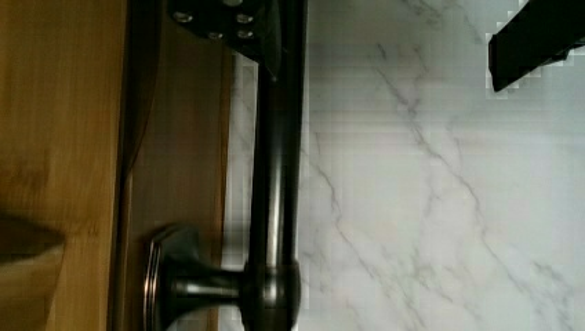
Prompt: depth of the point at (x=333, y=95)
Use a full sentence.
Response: The point at (x=333, y=95) sits 27.1 cm from the camera.

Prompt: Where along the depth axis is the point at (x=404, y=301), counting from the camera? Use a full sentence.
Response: The range from the camera to the point at (x=404, y=301) is 26.0 cm.

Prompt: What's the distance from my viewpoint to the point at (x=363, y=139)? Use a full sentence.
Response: The camera sees the point at (x=363, y=139) at a depth of 26.7 cm.

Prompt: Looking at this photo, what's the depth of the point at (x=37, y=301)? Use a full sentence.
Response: Measured from the camera, the point at (x=37, y=301) is 14.7 cm away.

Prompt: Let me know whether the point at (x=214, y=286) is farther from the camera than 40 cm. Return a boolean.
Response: False

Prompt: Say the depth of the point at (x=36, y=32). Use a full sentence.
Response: By my estimate, the point at (x=36, y=32) is 16.0 cm from the camera.

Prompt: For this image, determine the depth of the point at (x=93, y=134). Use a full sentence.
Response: From the lens, the point at (x=93, y=134) is about 15.6 cm away.

